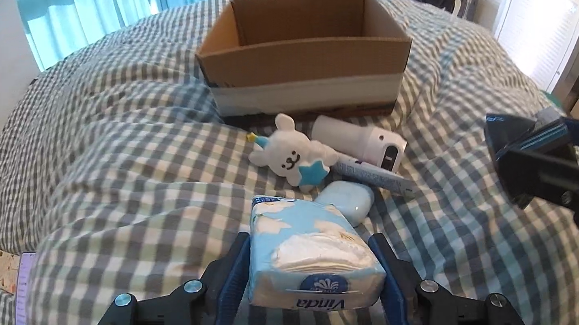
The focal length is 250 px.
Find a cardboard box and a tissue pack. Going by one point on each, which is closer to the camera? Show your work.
Cardboard box: at (309, 52), depth ≈ 21.7 cm
Tissue pack: at (309, 260), depth ≈ 8.2 cm
Compare the depths: 8.2 < 21.7
Closer to the camera: tissue pack
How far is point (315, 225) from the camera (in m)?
0.11
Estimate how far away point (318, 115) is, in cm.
29.0
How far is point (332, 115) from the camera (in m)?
0.29
